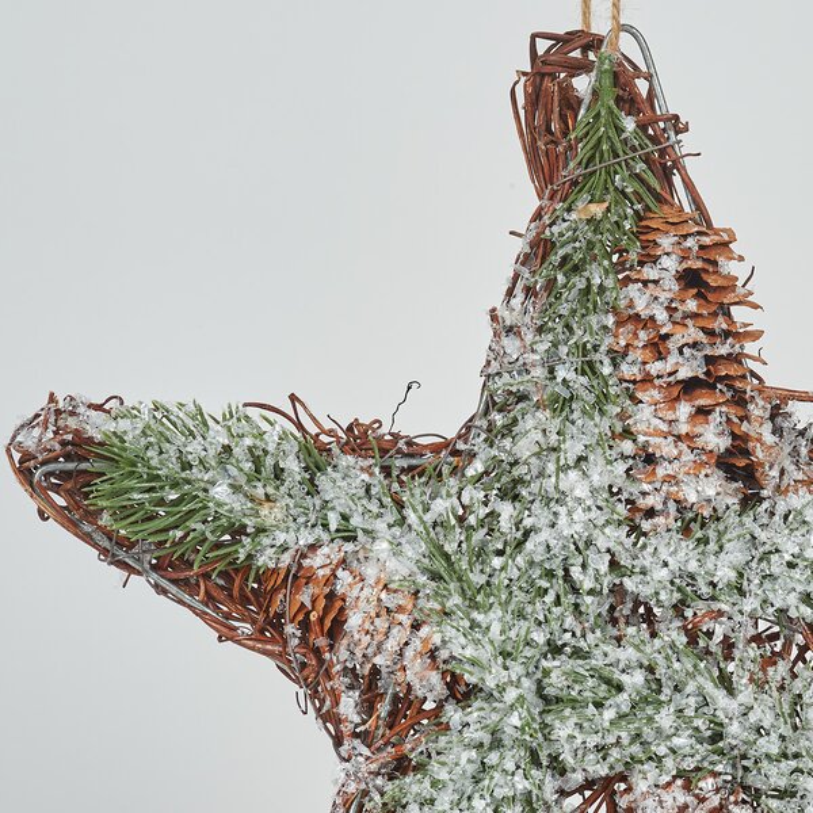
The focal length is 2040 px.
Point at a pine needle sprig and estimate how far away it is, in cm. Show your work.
Pixel: (202, 480)
Opposite edges: (94, 466), (310, 493)
Size in the image = sqrt((310 - 94)^2 + (493 - 466)^2) = 218 px
Real size ≈ 7.0 cm
Distance from the camera = focal length * real size / size in the image = 2040 * 7.0 / 218 = 65.5 cm
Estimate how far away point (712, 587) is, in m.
0.618
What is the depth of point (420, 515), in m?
0.633
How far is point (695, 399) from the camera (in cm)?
62.0
